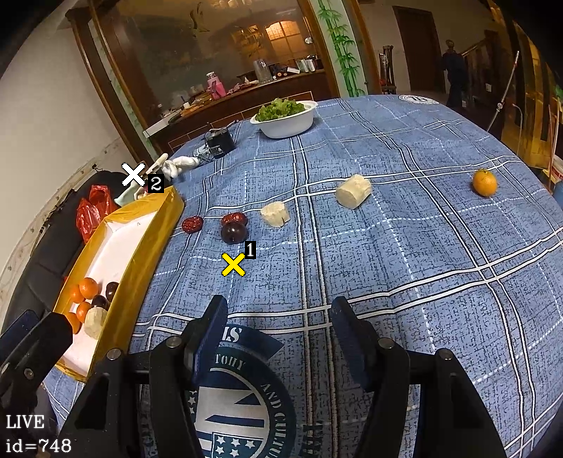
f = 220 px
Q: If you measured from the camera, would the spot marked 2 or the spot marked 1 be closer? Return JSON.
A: {"result": "spot marked 1"}
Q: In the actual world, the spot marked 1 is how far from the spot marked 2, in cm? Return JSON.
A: {"result_cm": 185.3}
